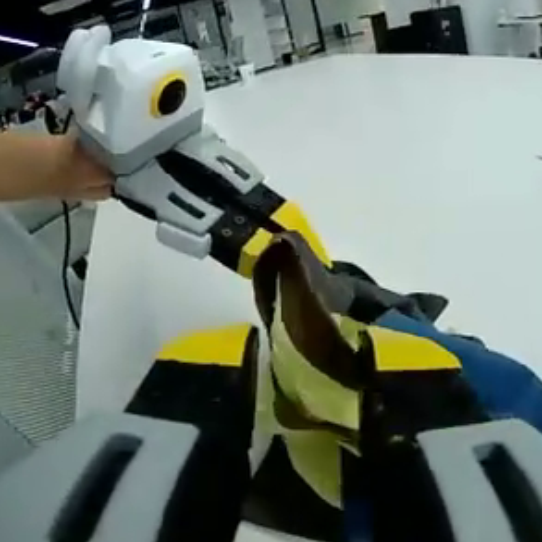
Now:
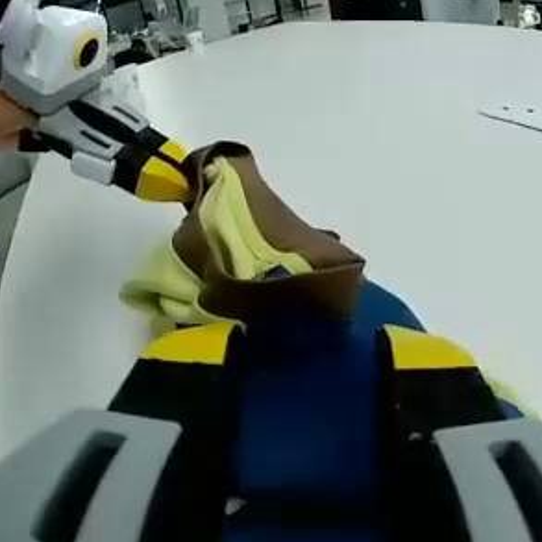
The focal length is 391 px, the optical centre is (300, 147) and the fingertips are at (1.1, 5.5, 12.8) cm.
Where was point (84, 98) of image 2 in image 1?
[177, 148]
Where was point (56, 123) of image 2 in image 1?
[137, 185]
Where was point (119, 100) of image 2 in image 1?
[224, 148]
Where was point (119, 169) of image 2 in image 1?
[214, 246]
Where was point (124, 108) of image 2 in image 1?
[231, 158]
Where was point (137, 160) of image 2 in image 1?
[239, 234]
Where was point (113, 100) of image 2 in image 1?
[217, 148]
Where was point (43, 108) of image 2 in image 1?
[120, 168]
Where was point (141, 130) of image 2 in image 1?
[250, 189]
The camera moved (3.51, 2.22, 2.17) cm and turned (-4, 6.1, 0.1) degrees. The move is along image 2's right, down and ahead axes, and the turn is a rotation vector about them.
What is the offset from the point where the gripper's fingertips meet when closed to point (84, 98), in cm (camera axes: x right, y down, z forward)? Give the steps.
Match in image 1: (177, 148)
Lens distortion: too large to triangulate
Depth ~ 26.1 cm
Right of the camera ~ -16.4 cm
Down from the camera ~ -3.7 cm
Offset = (right, down, depth) - fingertips = (-16.4, -3.7, 26.1) - (1.1, 5.5, 12.8) = (-17.5, -9.2, 13.3) cm
Between the fingers? no
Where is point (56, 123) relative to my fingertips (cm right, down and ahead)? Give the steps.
Match in image 1: (137, 185)
Lens distortion: too large to triangulate
Depth ~ 23.1 cm
Right of the camera ~ -16.8 cm
Down from the camera ~ -1.7 cm
Offset = (right, down, depth) - fingertips = (-16.8, -1.7, 23.1) - (1.1, 5.5, 12.8) = (-17.9, -7.2, 10.3) cm
Between the fingers? no
